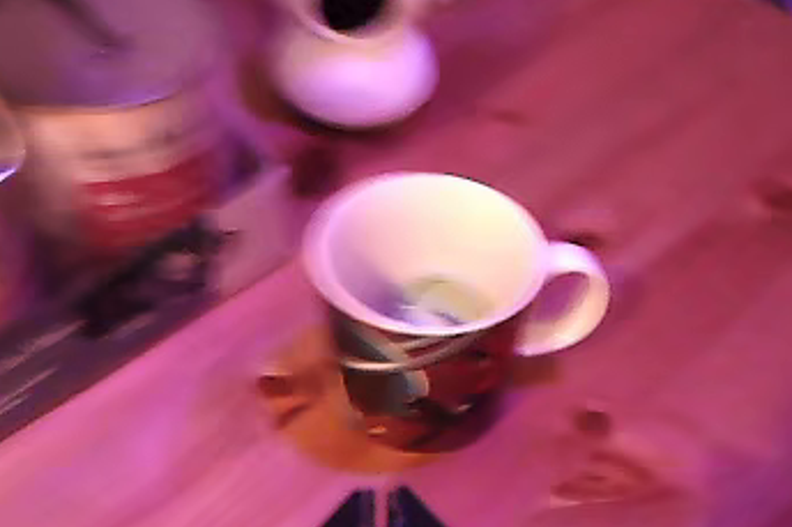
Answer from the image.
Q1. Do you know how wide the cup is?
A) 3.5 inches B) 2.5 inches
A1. A

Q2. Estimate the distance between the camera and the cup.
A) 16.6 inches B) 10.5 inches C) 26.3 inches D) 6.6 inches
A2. A

